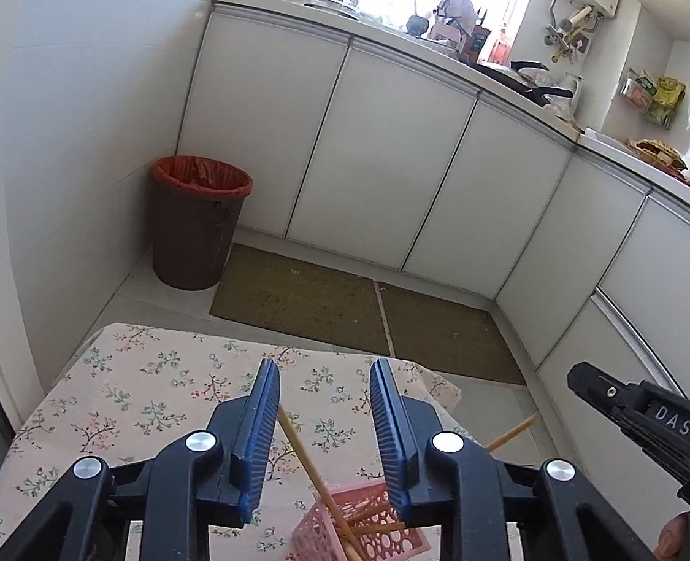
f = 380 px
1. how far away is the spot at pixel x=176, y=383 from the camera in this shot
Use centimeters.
Maybe 40.7 cm.
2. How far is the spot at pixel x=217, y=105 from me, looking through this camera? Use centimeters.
Maybe 94.7 cm.
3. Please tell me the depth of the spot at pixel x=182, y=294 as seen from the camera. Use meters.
Roughly 0.931 m.
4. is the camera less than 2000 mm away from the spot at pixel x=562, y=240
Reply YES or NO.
YES.
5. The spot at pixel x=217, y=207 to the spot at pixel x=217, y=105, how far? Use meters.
~0.351 m
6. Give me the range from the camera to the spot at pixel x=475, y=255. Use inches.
The depth is 49.8 in.
